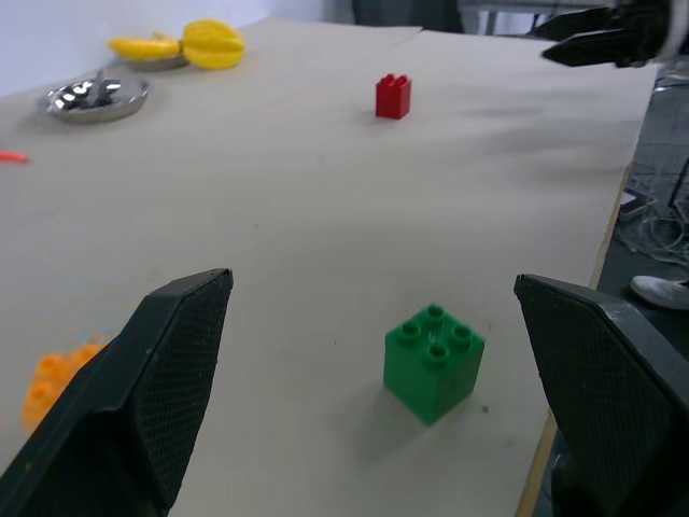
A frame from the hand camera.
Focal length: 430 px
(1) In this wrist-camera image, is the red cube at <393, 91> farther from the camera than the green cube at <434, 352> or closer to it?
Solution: Farther.
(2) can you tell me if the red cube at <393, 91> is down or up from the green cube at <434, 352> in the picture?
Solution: Up.
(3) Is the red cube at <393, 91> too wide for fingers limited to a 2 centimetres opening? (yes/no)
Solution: Yes.
